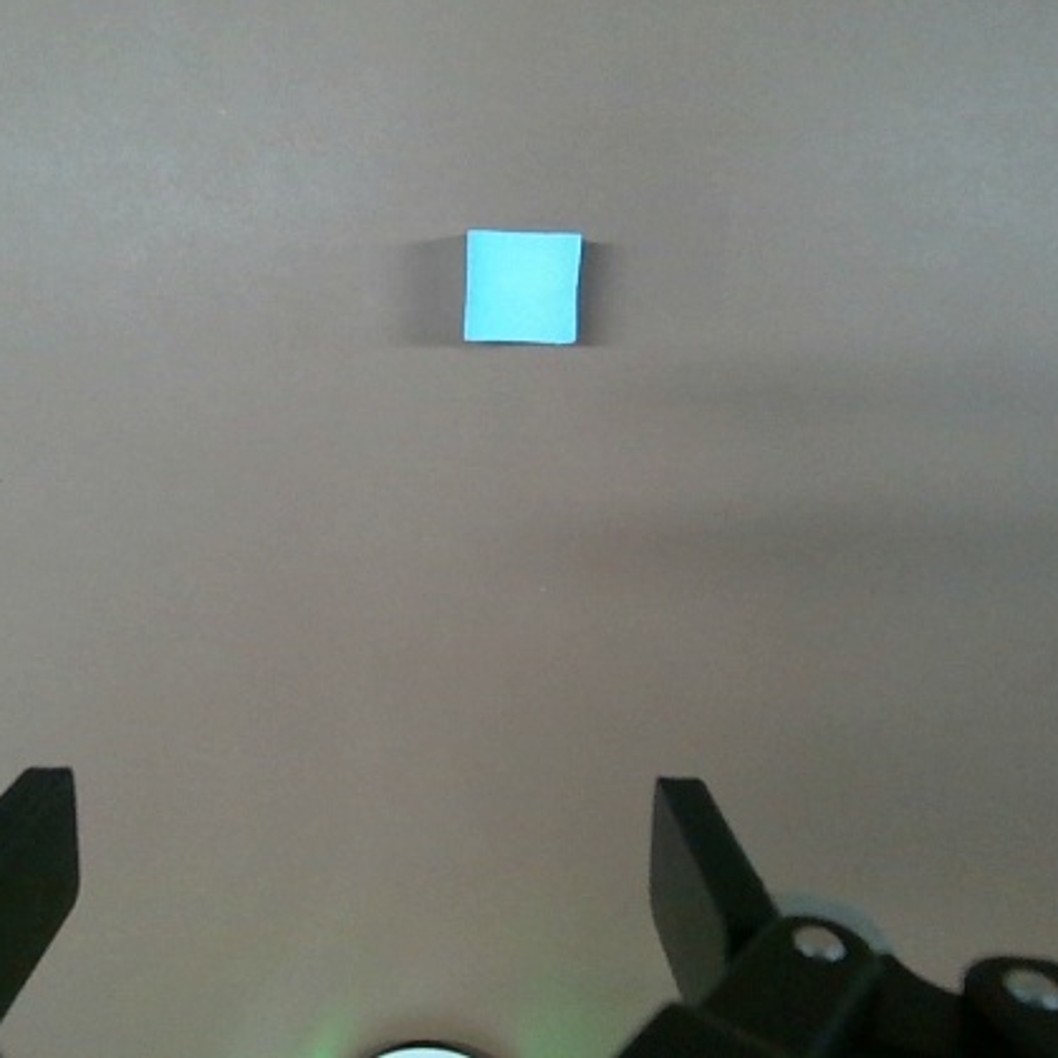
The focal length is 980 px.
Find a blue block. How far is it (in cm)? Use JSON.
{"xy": [523, 276], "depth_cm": 52.6}
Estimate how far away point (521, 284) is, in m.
0.527
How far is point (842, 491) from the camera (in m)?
0.596
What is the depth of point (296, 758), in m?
0.646
